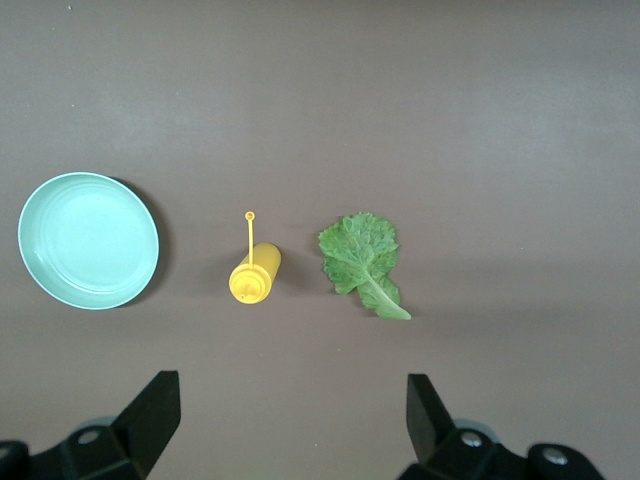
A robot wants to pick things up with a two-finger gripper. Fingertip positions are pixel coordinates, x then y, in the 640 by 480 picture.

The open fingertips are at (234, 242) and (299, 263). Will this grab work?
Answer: No

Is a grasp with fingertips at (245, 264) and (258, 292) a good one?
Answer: No

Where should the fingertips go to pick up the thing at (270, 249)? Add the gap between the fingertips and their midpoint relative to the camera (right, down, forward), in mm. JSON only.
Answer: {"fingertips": [[236, 257], [272, 297]], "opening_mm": 63, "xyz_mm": [-79, 42, 452]}

